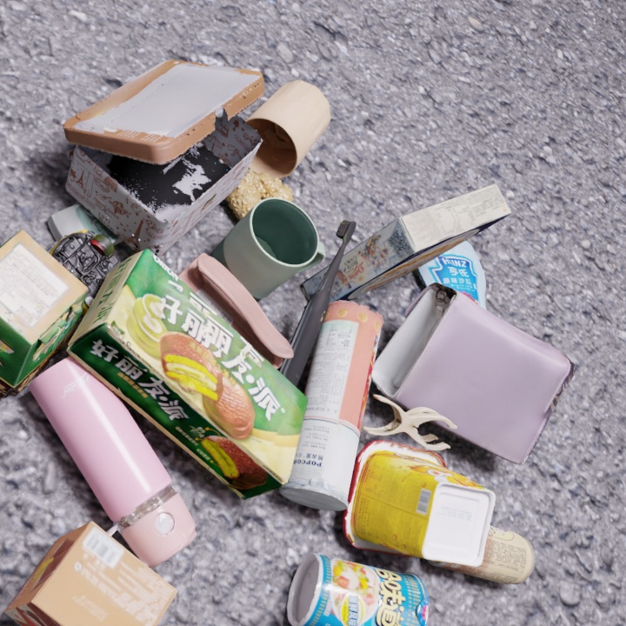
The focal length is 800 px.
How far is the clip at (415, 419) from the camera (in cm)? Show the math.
Edge pixels: (364, 426), (448, 449)
Actual size ~ 9.4 cm
Size in the image = sqrt((448 - 364)**2 + (449 - 426)**2) = 87 px
Depth = focal length * actual size / size in the image = 800 * 9.4 / 87 = 86.4 cm
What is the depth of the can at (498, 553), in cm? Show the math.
Edge pixels: (429, 561), (516, 584)
Actual size ~ 9.9 cm
Size in the image = sqrt((516 - 429)**2 + (584 - 561)**2) = 90 px
Depth = focal length * actual size / size in the image = 800 * 9.9 / 90 = 88.0 cm
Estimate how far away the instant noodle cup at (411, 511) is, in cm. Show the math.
Edge pixels: (350, 490), (491, 518)
Actual size ~ 14.6 cm
Size in the image = sqrt((491 - 350)**2 + (518 - 490)**2) = 144 px
Depth = focal length * actual size / size in the image = 800 * 14.6 / 144 = 81.1 cm
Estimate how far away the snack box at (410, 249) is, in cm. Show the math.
Edge pixels: (332, 286), (500, 189)
Actual size ~ 22.5 cm
Size in the image = sqrt((500 - 332)**2 + (286 - 189)**2) = 194 px
Depth = focal length * actual size / size in the image = 800 * 22.5 / 194 = 92.8 cm
